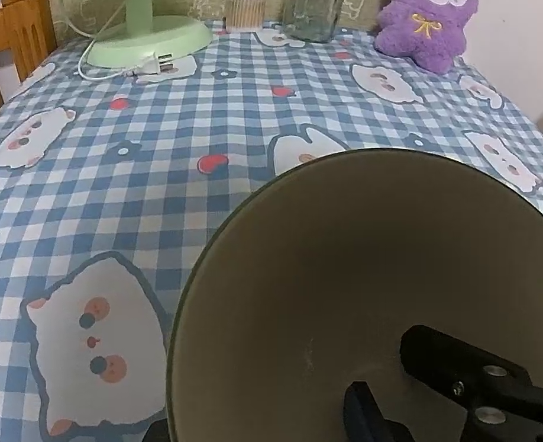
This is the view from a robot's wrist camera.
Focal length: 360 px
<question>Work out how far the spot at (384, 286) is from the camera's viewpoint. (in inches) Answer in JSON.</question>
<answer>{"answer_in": 4.8}</answer>
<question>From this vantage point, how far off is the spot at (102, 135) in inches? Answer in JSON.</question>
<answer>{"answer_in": 11.4}</answer>
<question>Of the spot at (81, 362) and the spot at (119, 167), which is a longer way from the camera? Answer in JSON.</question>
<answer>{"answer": "spot at (119, 167)"}</answer>
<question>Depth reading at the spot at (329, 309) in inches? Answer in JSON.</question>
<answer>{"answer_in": 4.6}</answer>
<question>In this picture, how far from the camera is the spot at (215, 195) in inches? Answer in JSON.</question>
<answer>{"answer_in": 9.6}</answer>
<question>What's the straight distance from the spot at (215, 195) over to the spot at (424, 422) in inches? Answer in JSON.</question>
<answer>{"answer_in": 7.3}</answer>
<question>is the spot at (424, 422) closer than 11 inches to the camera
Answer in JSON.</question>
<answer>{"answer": true}</answer>
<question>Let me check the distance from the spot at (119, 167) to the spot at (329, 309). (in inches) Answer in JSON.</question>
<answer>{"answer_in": 8.2}</answer>
